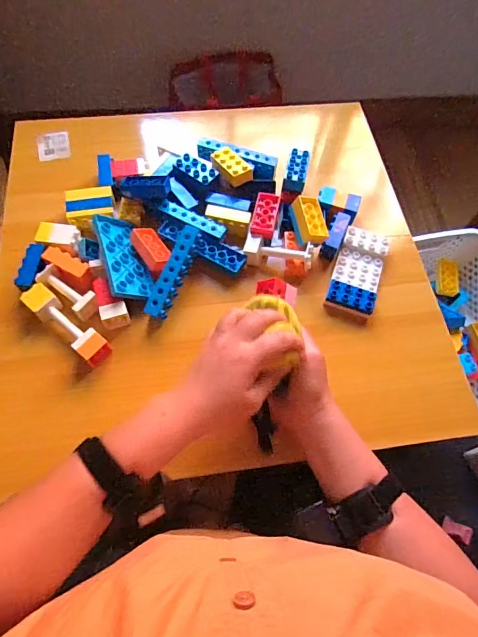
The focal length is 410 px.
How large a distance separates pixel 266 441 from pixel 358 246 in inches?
12.31

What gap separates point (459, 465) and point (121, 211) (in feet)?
2.176

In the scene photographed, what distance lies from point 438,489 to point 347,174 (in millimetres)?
1182

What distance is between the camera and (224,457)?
17.24 inches

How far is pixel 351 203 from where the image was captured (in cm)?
59.8

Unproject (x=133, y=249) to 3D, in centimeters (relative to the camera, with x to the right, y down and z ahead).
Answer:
(-14.7, -9.5, 56.6)

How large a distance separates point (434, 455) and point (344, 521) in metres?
0.370

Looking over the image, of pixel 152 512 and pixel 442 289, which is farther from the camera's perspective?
pixel 442 289

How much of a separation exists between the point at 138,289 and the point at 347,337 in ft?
0.948

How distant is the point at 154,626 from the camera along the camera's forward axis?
20.5 centimetres

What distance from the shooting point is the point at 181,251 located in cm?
53.0

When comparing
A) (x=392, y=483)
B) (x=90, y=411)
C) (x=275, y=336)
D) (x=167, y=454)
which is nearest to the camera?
(x=167, y=454)

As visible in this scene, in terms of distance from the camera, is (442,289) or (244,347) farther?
(442,289)

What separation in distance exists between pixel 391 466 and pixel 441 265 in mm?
376

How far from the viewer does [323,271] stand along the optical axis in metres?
0.585

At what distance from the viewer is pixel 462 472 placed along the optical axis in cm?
66.2

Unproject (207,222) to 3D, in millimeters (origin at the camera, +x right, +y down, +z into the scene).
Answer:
(-44, -135, 573)

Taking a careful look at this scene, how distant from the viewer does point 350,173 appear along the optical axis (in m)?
1.510

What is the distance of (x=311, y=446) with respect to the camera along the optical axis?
0.431 metres

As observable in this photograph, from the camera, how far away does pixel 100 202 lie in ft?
1.944

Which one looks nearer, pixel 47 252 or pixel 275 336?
pixel 275 336

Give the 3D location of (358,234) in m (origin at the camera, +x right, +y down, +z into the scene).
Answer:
(0.173, -0.121, 0.590)

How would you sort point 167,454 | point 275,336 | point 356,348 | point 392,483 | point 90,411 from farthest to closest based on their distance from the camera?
point 392,483 > point 356,348 > point 90,411 > point 275,336 > point 167,454
